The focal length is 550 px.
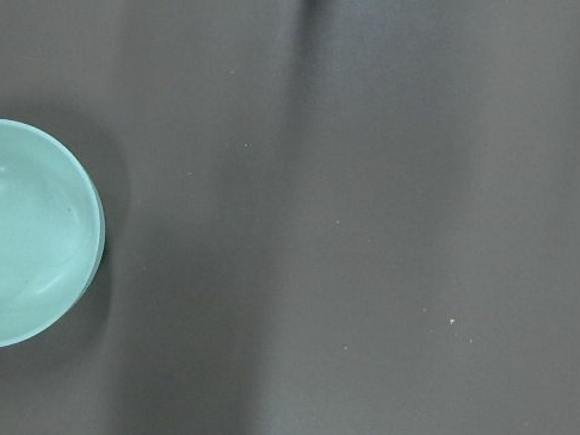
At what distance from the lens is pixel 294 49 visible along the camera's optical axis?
0.39 metres

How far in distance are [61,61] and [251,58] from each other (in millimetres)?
134

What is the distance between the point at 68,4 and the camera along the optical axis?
0.39 metres

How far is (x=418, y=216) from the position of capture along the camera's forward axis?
0.38 metres

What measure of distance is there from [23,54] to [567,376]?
433 mm

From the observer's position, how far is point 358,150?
37.9 centimetres

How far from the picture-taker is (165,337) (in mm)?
372

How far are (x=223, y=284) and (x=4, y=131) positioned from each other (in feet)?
0.55

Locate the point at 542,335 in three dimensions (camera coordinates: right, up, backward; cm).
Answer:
(16.8, -7.9, -36.8)

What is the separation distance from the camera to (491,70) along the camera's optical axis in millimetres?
381

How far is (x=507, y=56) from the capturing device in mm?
382

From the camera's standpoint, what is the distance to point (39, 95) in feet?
1.26

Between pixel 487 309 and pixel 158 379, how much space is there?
0.738 ft

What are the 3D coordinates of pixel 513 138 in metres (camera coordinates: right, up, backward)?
(0.154, 0.054, -0.378)

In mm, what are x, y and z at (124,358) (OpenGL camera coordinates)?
(-111, -94, -372)

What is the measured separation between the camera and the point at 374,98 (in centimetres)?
38.2

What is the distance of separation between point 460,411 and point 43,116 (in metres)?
0.35
